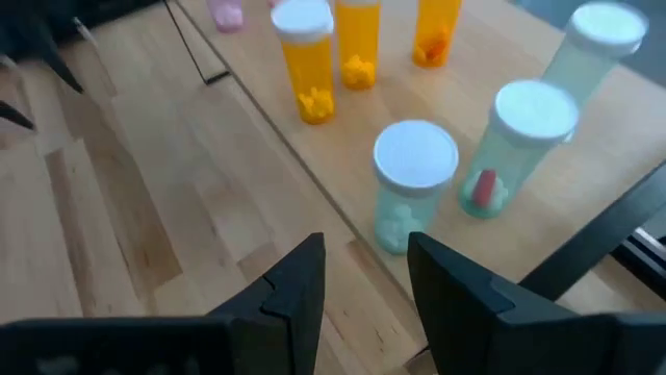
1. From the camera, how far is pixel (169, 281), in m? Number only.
0.302
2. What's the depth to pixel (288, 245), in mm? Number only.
315
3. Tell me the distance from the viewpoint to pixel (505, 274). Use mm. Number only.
145
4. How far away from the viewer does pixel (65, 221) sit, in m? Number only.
0.339
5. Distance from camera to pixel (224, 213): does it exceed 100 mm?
yep
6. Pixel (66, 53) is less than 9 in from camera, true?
nope
